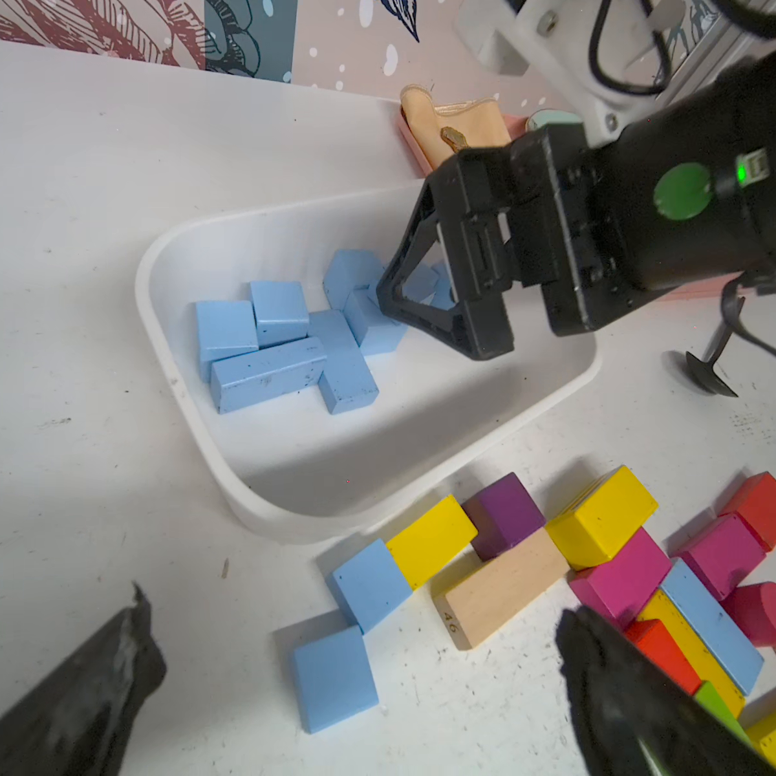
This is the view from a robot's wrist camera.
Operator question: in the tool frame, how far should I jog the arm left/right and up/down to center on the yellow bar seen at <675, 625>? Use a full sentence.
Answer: In the tool frame, pointing the fingers straight at the yellow bar seen at <675, 625> calls for a shift of 17.5 cm right and 13.0 cm down.
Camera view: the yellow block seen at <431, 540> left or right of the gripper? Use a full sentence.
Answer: Compared with the jaws, the yellow block seen at <431, 540> is off to the right.
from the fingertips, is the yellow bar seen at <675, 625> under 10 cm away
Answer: no
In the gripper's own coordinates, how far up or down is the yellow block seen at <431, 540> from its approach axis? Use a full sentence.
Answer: The TCP, moving up or down in the gripper's frame to center on the yellow block seen at <431, 540>, needs to go 8.2 cm down.
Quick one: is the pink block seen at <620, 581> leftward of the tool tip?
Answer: no
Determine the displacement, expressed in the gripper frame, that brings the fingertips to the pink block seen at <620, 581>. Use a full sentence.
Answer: The hand-frame displacement from the fingertips to the pink block seen at <620, 581> is 14.7 cm right, 11.2 cm down and 10.4 cm forward.
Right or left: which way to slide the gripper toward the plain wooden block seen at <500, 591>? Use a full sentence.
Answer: Aligning the TCP with the plain wooden block seen at <500, 591> requires a shift to the right.
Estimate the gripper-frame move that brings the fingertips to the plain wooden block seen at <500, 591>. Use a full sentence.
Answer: The fingertips will meet the plain wooden block seen at <500, 591> after a gripper-frame move of 7.4 cm right, 9.8 cm down and 8.7 cm forward.
